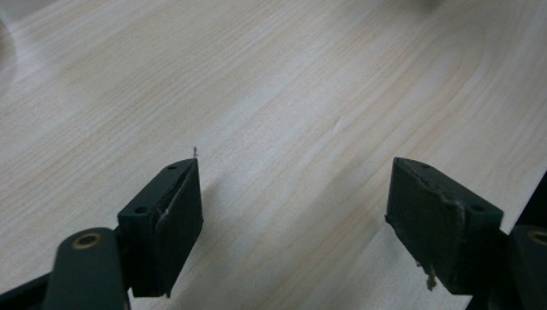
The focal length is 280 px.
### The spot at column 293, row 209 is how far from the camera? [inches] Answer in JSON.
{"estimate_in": 4.4}

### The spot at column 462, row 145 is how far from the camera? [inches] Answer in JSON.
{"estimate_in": 4.9}

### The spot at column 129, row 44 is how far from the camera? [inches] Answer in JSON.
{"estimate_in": 5.4}

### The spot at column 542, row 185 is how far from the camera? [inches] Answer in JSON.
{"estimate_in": 4.8}

